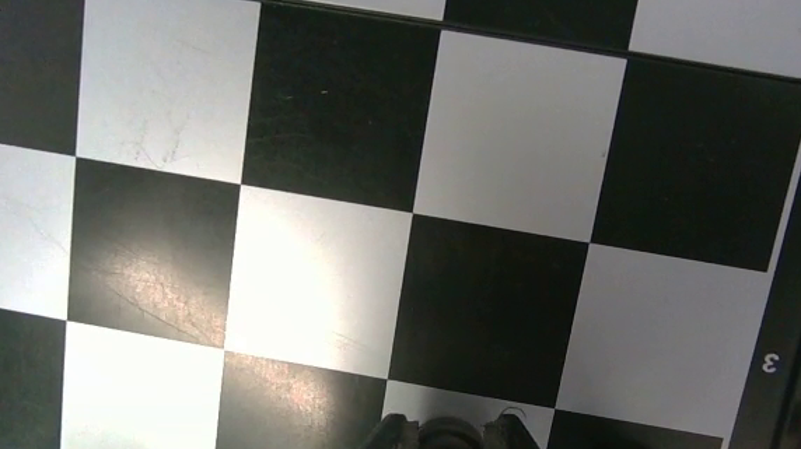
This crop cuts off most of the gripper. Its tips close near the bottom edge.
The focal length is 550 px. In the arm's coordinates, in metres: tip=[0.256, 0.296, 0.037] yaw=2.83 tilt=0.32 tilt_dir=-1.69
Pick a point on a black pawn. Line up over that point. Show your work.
Black pawn: at (450, 439)
Where the gripper would land: (455, 445)
Offset right in the picture ≈ 0.000 m
Offset up in the picture ≈ 0.000 m
Picture right, in the arm's axes = (cos(yaw), sin(yaw)) = (cos(2.83), sin(2.83)) = (-0.952, 0.307)
Picture up, in the arm's axes = (-sin(yaw), cos(yaw)) = (-0.307, -0.952)
Move = offset right * picture right + offset up * picture up = 0.000 * (-0.952, 0.307) + 0.000 * (-0.307, -0.952) = (0.000, 0.000) m
New position = tip + move = (0.256, 0.296) + (0.000, 0.000) = (0.256, 0.296) m
Length of the move = sqrt(0.000^2 + 0.000^2) = 0.000 m
Lined up before the move (within 0.02 m)? 0.000 < 0.02, so yes
